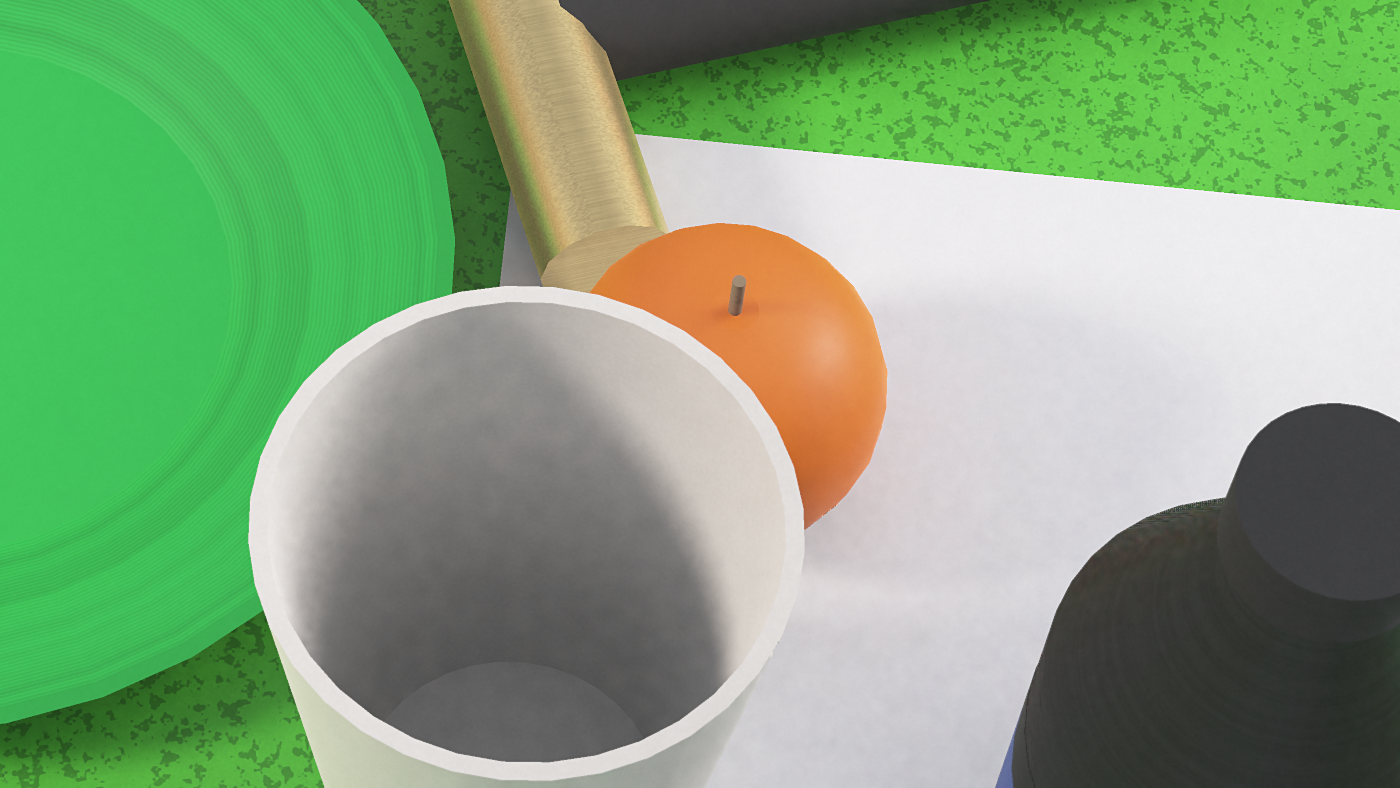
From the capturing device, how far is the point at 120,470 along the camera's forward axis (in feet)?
2.397

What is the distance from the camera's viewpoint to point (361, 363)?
2.038ft

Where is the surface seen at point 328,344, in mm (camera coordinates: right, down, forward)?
(-71, -9, 737)

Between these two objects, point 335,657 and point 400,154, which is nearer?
point 335,657

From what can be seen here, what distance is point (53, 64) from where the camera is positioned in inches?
30.47

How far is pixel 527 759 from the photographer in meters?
0.705

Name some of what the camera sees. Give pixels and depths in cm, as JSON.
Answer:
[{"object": "cup", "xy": [524, 547], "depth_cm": 68.3}]

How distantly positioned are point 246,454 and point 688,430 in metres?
0.123

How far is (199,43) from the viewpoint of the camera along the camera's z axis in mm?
771

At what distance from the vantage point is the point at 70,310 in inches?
29.39

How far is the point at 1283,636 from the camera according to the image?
0.530 m

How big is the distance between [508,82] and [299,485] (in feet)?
0.506

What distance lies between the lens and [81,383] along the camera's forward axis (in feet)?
2.425

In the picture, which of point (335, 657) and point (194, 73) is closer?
point (335, 657)

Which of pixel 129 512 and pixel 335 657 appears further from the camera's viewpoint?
pixel 129 512

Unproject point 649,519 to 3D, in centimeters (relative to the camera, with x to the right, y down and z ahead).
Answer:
(-0.9, 2.1, 66.3)

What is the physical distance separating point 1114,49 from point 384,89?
0.153 m

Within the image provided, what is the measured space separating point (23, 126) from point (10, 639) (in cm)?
11.7
